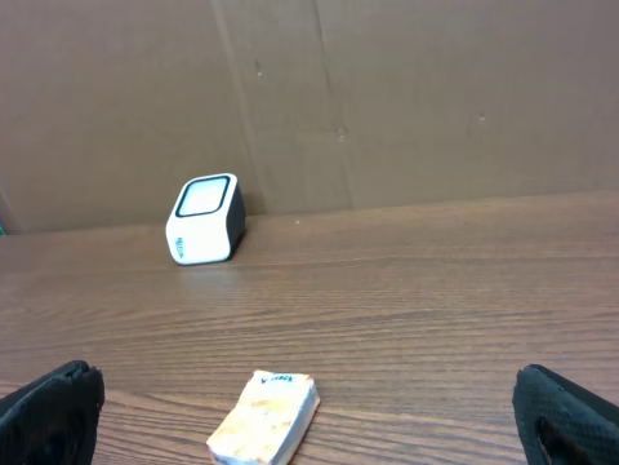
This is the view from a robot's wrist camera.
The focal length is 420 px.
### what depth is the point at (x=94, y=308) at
53.7 centimeters

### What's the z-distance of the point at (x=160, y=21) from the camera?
60.8 centimeters

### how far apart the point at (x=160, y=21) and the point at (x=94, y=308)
41.4 centimeters

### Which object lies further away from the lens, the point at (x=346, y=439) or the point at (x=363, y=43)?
the point at (x=363, y=43)

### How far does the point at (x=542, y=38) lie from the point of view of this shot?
47.8 centimeters

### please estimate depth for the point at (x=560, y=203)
52.9 centimeters

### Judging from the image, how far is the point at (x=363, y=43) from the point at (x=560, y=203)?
32.8 centimeters

